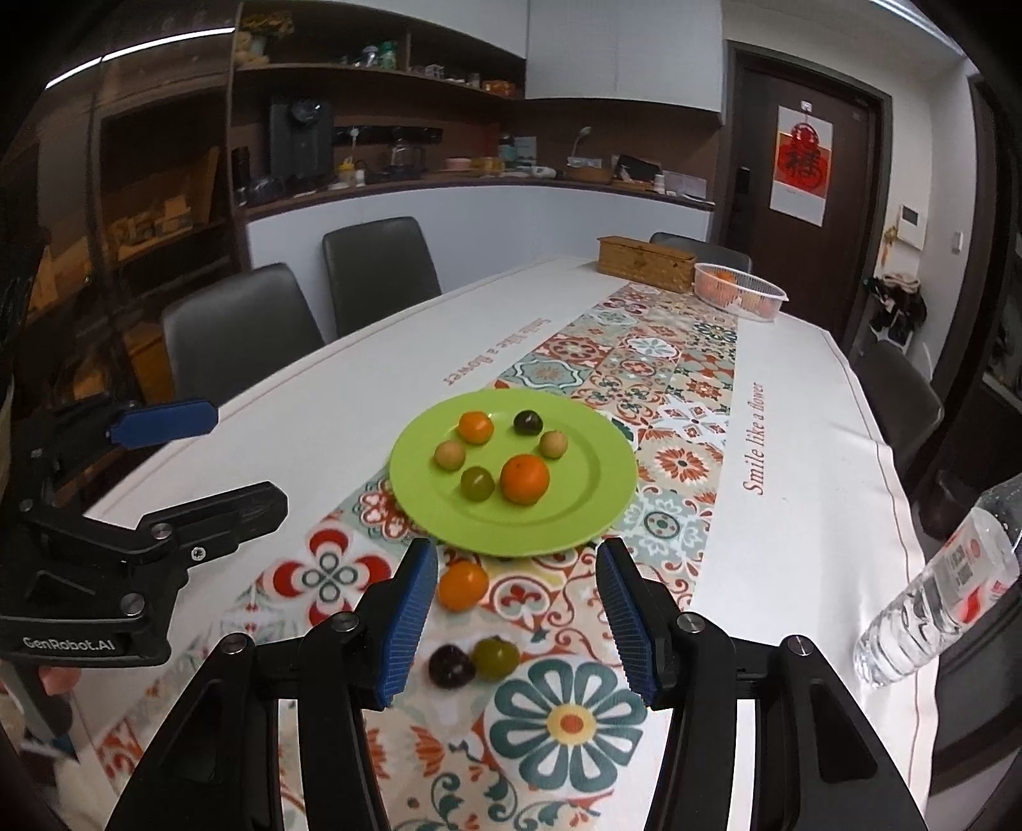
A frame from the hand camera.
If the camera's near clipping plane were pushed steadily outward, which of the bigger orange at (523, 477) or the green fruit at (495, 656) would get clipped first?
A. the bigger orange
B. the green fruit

B. the green fruit

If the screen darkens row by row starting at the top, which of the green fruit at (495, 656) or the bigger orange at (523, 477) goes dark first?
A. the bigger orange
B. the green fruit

A. the bigger orange

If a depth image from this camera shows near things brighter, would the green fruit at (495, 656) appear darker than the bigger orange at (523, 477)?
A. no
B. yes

A. no

